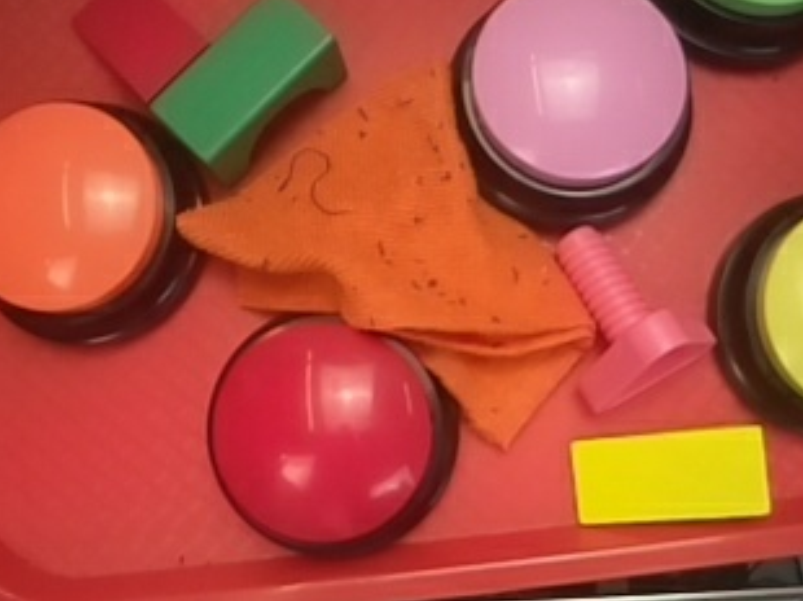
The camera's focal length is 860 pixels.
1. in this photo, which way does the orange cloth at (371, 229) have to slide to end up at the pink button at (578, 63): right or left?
Right
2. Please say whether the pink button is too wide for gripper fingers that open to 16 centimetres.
No
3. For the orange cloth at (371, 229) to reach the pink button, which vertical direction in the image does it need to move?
Up
